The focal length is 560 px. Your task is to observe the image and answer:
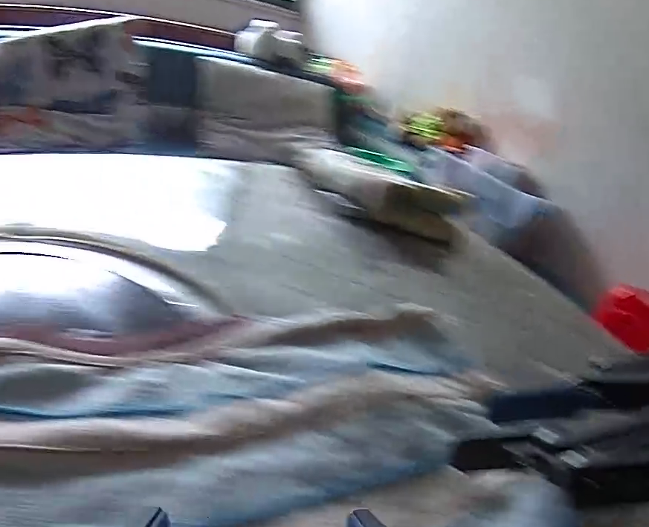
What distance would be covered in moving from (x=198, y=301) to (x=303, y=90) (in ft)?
6.687

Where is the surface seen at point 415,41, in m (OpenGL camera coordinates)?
(0.431, 1.031, -2.381)

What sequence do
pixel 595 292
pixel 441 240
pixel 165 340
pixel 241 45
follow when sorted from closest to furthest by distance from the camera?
pixel 165 340, pixel 441 240, pixel 595 292, pixel 241 45

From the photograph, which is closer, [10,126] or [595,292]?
[10,126]

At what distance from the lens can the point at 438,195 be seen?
639mm

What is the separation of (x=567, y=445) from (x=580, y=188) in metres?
1.857

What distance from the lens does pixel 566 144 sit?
6.113ft

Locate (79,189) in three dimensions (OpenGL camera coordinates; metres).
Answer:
(-0.214, 0.073, -0.460)

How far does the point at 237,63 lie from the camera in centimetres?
208.8

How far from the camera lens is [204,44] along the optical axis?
2.400m

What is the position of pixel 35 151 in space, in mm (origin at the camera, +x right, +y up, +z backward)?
(-877, 391, -1546)

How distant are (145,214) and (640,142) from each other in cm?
174.9

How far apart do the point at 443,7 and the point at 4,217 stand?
2318 mm

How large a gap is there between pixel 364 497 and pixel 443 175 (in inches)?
72.78

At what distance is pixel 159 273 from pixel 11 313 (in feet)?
0.376

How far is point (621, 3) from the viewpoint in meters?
1.625

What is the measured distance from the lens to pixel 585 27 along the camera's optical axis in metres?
1.754

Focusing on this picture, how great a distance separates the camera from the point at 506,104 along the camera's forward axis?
2.050m

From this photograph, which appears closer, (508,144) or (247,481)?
(247,481)

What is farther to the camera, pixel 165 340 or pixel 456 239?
pixel 456 239

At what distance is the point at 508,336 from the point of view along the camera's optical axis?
0.463 m

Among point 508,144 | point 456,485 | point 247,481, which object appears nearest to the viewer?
point 247,481

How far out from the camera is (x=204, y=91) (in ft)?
6.754
